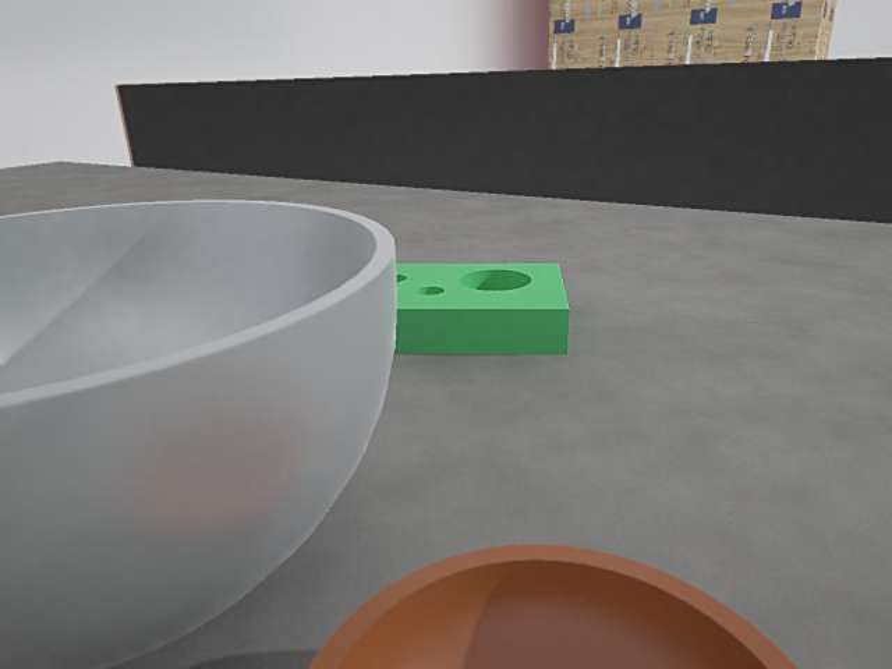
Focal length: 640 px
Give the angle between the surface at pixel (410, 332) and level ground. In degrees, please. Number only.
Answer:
90
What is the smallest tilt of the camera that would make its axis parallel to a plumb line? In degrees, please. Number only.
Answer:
68
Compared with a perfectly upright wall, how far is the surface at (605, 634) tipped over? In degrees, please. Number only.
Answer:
37
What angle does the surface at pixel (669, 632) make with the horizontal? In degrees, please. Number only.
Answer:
71
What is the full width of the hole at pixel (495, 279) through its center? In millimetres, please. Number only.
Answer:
38
